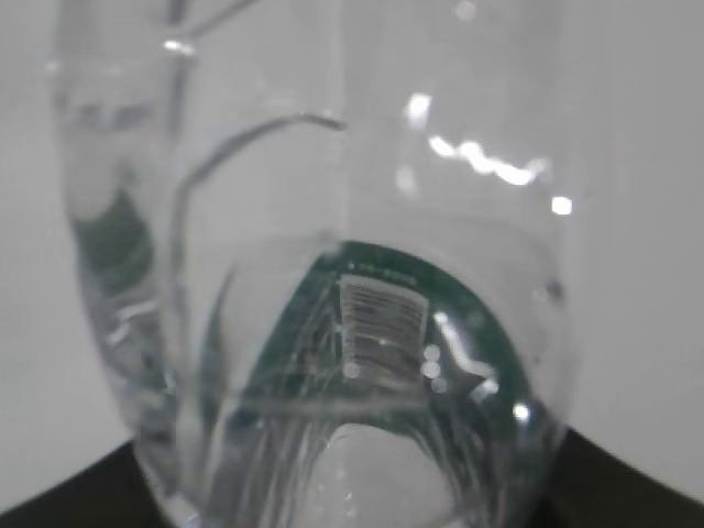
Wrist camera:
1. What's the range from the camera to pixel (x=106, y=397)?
10.7 inches
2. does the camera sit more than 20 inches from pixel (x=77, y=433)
no
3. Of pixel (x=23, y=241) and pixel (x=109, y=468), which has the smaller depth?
pixel (x=109, y=468)
